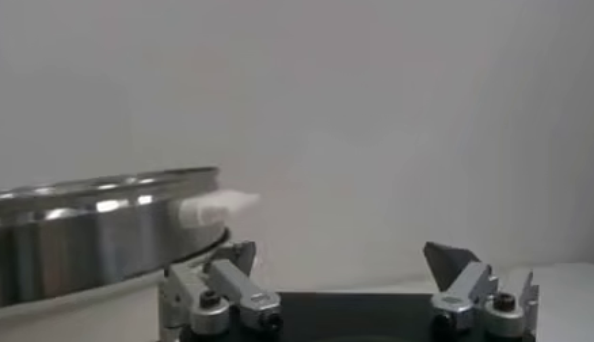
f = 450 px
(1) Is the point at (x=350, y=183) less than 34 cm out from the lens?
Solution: No.
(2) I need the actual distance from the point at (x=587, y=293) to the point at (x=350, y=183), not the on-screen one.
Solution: 33.9 cm.
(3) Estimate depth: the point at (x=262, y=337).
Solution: 14.4 cm.
